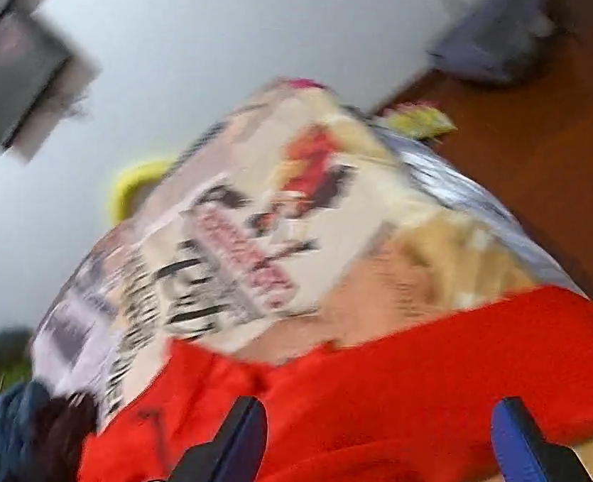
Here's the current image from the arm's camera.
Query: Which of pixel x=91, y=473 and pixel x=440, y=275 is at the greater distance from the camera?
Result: Pixel x=91, y=473
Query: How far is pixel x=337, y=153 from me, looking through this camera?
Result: About 1.9 ft
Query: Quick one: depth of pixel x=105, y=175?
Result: About 4.7 ft
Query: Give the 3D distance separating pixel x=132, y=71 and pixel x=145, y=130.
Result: About 0.7 ft
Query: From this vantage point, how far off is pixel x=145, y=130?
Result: About 4.6 ft
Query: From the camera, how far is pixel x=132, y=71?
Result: About 4.2 ft
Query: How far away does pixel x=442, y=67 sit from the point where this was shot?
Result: About 4.1 ft
